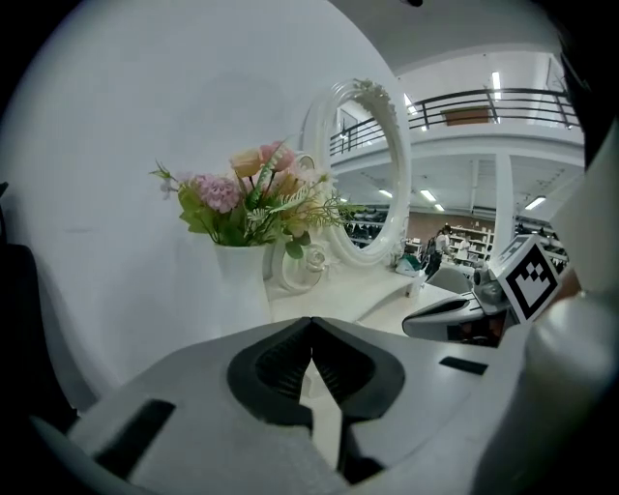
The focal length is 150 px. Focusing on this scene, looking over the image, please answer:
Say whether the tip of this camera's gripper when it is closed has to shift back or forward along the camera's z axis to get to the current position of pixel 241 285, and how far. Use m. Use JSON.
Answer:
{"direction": "forward", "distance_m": 0.078}

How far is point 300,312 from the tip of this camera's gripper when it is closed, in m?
0.194

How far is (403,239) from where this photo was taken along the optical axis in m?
0.672

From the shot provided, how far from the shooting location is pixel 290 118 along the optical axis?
28.5 centimetres

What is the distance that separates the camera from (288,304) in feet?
1.024

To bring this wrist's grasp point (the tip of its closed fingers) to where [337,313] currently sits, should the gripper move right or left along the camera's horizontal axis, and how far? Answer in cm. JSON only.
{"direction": "right", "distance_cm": 4.8}

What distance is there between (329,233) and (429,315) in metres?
0.271

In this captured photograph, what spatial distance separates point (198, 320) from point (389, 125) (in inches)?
37.36

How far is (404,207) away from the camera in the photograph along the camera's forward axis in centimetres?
62.3

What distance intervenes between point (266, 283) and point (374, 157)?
3826mm

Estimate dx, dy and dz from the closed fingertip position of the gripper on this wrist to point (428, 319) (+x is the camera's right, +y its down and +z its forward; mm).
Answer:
(134, 34, 26)

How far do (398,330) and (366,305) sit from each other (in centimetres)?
16.5

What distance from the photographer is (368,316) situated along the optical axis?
0.423m

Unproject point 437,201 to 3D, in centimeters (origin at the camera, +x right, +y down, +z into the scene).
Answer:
(390.4, -140.8, 354.0)

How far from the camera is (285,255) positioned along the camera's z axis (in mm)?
306

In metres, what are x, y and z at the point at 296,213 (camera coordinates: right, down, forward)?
(-0.017, -0.042, 0.178)

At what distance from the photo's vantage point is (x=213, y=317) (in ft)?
0.881

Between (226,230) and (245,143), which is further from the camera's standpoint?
(245,143)

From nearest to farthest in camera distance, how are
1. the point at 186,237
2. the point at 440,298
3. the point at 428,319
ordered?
the point at 428,319
the point at 186,237
the point at 440,298

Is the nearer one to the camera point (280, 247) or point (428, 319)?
point (428, 319)

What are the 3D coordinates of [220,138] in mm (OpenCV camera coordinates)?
(-176, -211, 217)

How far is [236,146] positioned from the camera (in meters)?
0.239

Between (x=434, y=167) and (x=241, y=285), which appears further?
(x=434, y=167)

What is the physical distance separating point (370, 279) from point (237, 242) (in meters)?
0.458

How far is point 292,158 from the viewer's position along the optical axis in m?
0.148

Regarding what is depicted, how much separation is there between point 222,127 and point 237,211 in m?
0.214

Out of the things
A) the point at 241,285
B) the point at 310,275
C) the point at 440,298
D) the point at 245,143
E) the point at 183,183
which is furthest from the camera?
the point at 440,298
